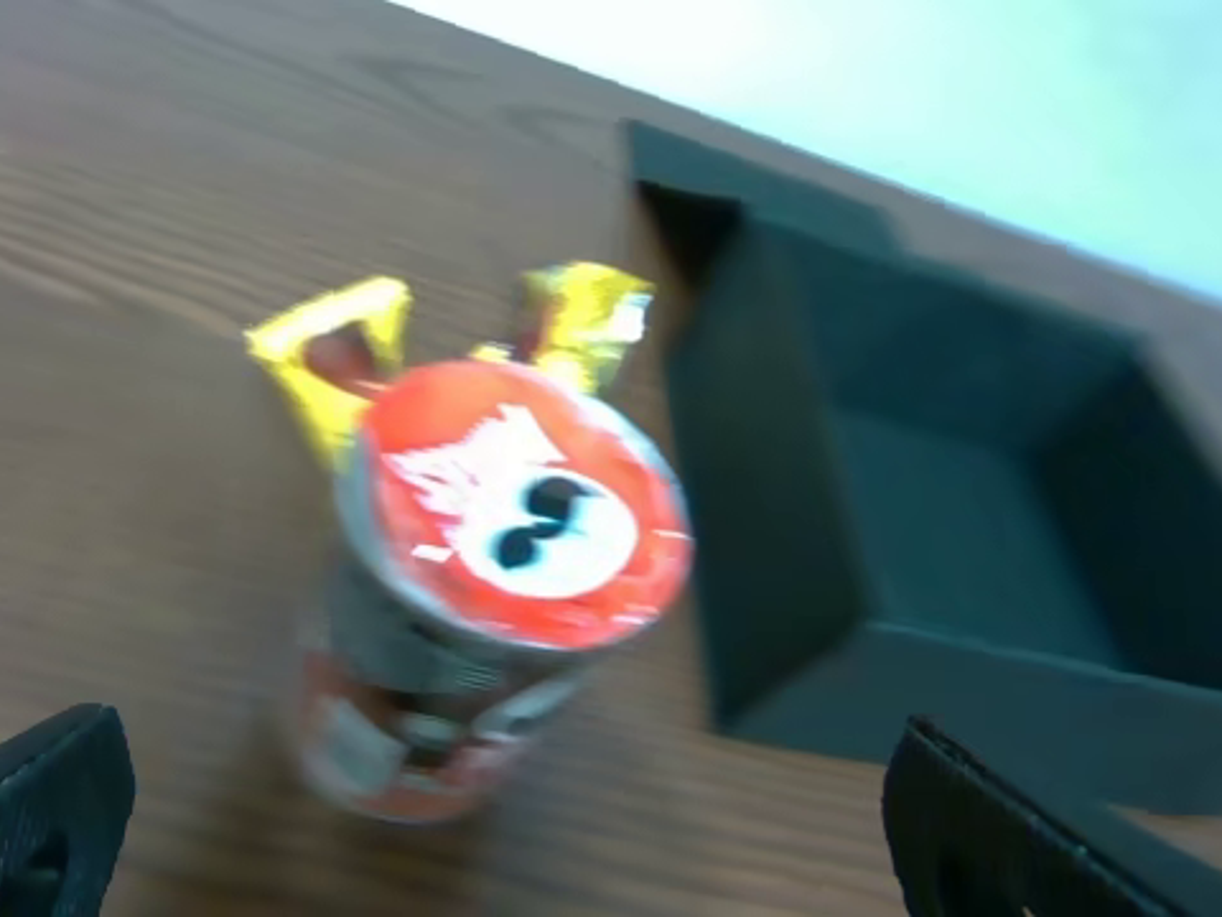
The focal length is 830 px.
Determine whether the lid is narrower than 3 cm. Return a boolean. Answer: false
Tell me the distance between the lid @ 528,500 and the red can @ 510,564. (Unit: centimetres) Answer: 1.7
What's the distance to the red can from the camera position, in centimetres? Answer: 15.1
distance camera the lid
(Unit: centimetres) Answer: 16.3
